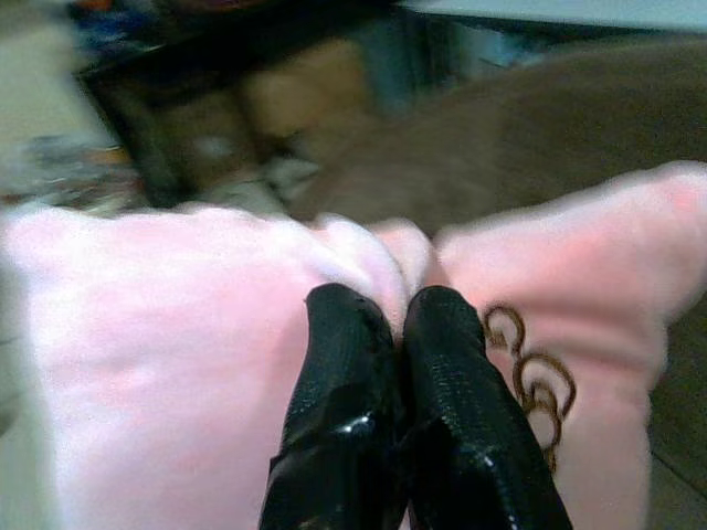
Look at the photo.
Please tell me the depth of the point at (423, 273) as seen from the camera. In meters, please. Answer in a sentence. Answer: The point at (423, 273) has a depth from the camera of 0.109 meters.
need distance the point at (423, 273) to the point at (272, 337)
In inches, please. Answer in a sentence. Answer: A string stretched from the point at (423, 273) to the point at (272, 337) would measure 1.5 inches.
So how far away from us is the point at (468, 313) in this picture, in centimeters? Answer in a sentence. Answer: From the viewpoint of this photo, the point at (468, 313) is 8.4 centimeters away.
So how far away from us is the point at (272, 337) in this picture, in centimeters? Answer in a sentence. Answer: The distance between the lens and the point at (272, 337) is 10.6 centimeters.
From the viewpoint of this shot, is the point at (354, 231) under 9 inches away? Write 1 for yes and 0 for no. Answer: 1
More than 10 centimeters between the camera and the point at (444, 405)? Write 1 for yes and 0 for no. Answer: 0
